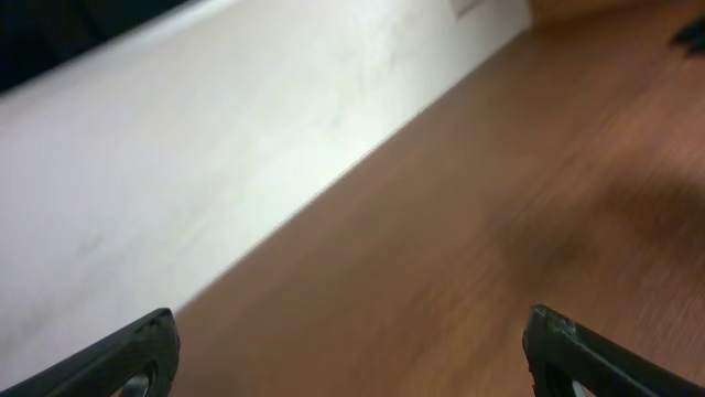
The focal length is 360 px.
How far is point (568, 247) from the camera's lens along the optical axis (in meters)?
0.33

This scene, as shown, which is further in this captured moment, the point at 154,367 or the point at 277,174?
the point at 277,174

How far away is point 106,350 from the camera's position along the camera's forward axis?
0.230 ft

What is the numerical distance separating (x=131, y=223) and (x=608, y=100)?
713 mm

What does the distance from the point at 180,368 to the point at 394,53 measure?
0.68m

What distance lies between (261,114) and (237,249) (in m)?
0.24

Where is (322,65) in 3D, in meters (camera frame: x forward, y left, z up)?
(0.668, 0.059, 0.250)

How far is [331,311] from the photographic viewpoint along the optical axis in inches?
16.17

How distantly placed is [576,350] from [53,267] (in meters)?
0.64

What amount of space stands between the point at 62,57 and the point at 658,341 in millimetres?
707

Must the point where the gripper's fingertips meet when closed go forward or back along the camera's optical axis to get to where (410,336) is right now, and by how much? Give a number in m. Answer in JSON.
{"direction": "forward", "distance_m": 0.235}

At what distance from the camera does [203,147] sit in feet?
1.91

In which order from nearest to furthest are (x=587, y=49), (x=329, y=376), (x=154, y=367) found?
(x=154, y=367)
(x=329, y=376)
(x=587, y=49)

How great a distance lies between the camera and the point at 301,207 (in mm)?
688

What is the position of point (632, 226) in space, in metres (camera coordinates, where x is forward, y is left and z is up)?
(0.311, -0.245, -0.024)

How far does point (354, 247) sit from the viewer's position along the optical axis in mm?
494

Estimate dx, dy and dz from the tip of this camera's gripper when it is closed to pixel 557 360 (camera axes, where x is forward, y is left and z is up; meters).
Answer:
(-0.015, -0.047, -0.003)

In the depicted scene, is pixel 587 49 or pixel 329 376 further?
pixel 587 49

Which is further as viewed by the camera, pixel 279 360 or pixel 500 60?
pixel 500 60

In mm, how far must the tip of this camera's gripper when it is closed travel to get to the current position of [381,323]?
281

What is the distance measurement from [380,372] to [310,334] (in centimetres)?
10.9

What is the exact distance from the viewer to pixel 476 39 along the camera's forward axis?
864mm

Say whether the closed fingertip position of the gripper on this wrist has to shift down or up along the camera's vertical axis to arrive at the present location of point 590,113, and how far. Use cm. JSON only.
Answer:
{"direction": "up", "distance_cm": 15.1}

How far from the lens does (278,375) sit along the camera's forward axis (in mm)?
370

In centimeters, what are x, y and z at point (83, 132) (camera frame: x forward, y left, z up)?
(49.8, 38.1, 9.4)

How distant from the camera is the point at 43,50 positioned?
0.47 m

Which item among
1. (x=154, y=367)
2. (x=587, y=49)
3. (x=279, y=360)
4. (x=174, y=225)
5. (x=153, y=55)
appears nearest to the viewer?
(x=154, y=367)
